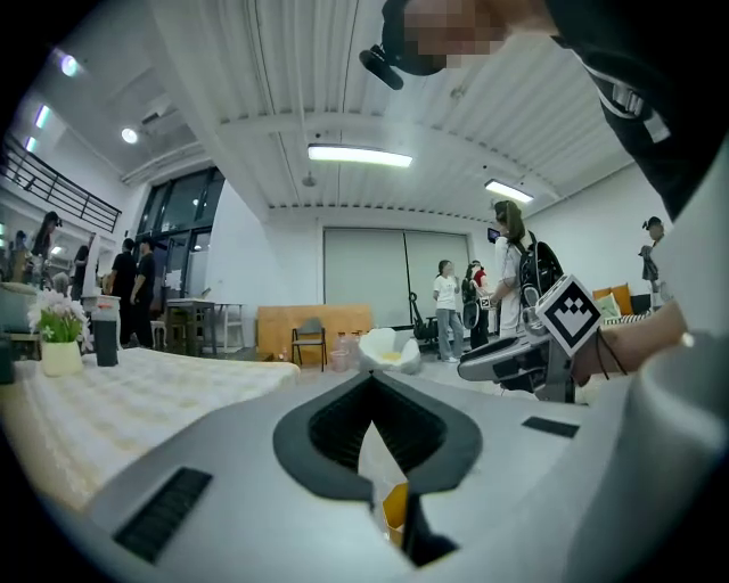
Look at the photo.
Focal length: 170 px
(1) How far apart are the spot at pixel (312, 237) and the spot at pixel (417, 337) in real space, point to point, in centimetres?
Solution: 265.6cm.
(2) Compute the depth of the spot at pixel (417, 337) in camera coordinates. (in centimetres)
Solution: 281.9cm.
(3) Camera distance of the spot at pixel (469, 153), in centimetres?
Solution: 167.7cm.
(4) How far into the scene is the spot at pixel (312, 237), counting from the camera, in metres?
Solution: 3.156m.
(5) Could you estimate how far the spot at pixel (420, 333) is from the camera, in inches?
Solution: 110.3in.
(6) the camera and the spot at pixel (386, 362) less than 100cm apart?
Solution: No.
